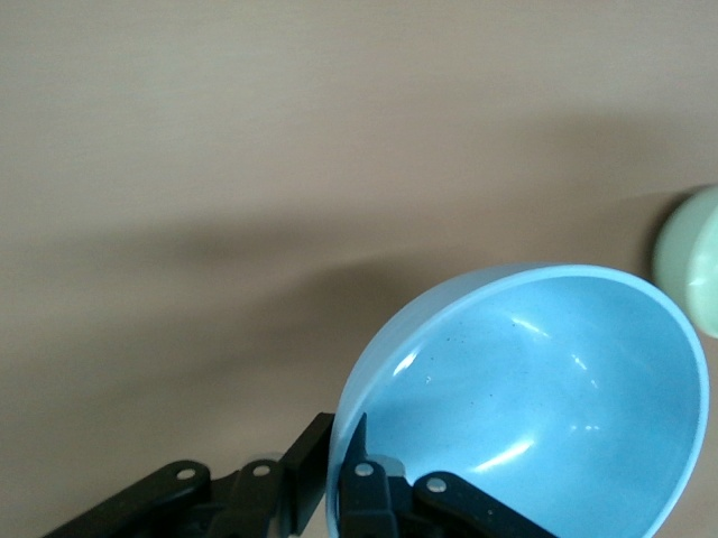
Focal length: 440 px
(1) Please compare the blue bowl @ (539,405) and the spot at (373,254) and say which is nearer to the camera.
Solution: blue bowl @ (539,405)
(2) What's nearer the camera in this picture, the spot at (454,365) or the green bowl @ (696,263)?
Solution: spot at (454,365)
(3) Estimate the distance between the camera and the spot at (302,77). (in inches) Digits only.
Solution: 10.0
